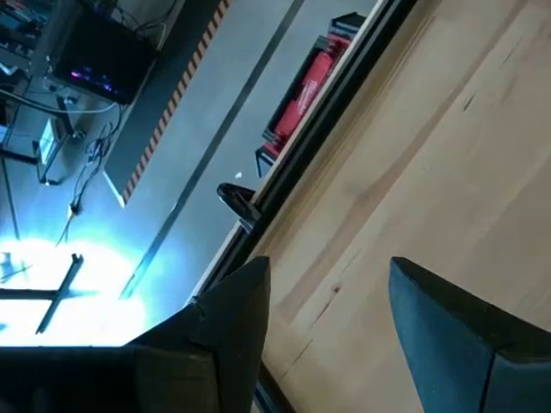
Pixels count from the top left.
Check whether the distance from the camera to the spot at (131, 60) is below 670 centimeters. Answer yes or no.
yes

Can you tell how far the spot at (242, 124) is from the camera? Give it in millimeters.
around 1932 millimeters

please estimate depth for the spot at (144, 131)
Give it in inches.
around 105.2 inches

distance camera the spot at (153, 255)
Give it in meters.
around 2.278 meters

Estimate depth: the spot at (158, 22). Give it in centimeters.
around 287.0 centimeters

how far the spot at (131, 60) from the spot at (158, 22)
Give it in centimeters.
around 38.1 centimeters

